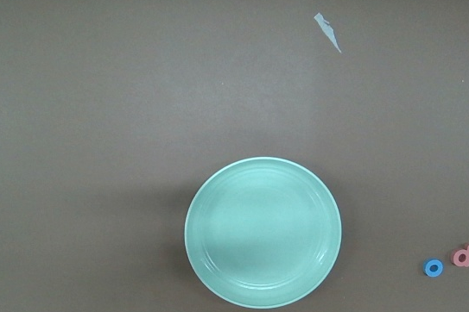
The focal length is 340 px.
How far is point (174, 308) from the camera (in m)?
0.463
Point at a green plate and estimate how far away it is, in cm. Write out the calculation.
Location: (263, 221)
Edges: (185, 232), (340, 232)
Size in the image = 340 - 185 = 155 px
Physical size: about 19.6 cm
Distance = focal length * physical size / size in the image = 340 * 19.6 / 155 = 43.0 cm
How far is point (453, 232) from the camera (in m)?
0.452
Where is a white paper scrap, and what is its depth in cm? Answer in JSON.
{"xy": [325, 25], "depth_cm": 40.9}
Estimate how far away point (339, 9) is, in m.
0.406
